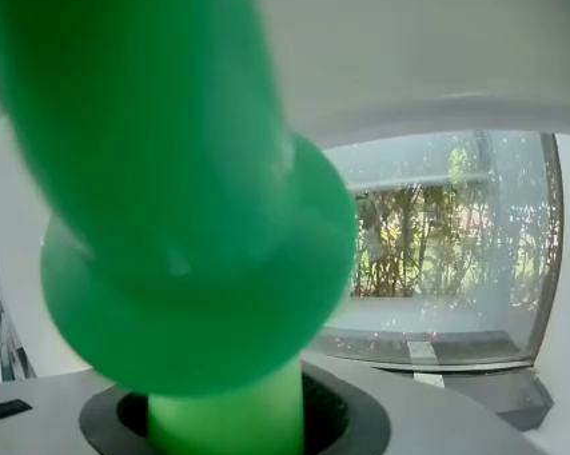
From the camera's point of view, which is nearer: the point at (397, 111) or the point at (394, 356)?

The point at (397, 111)

Estimate depth: the point at (339, 124).

11.4 cm

I'm checking: the point at (365, 80) further than 30 cm from the camera? Answer yes or no.

No

